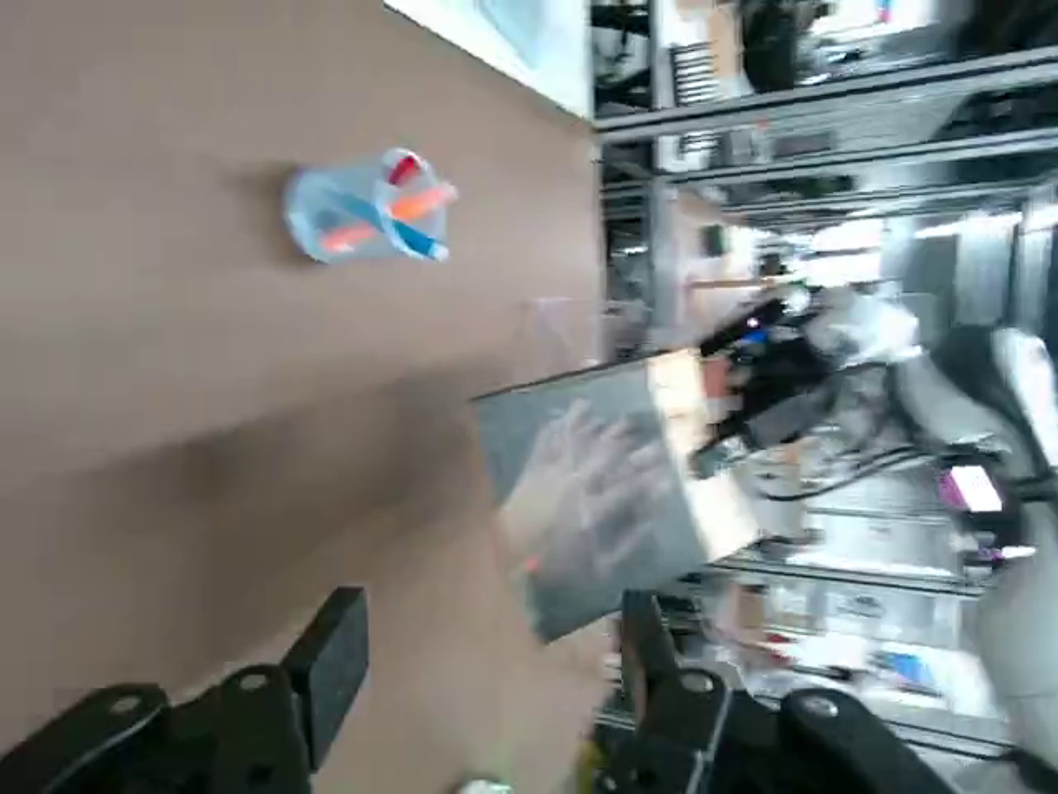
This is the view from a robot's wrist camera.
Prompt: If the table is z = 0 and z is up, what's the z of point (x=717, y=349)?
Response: 331 millimeters

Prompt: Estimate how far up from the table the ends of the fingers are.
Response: 348 millimeters

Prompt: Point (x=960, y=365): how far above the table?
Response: 519 millimeters

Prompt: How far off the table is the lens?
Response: 419 millimeters

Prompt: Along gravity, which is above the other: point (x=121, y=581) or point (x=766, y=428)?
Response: point (x=766, y=428)

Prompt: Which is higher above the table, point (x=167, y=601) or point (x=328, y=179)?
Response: point (x=328, y=179)

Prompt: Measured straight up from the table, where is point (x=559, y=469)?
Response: 238 millimeters

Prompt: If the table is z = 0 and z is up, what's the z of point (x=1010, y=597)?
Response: 560 millimeters

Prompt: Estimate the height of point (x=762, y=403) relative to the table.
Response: 372 millimeters

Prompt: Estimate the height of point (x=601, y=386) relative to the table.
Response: 257 millimeters

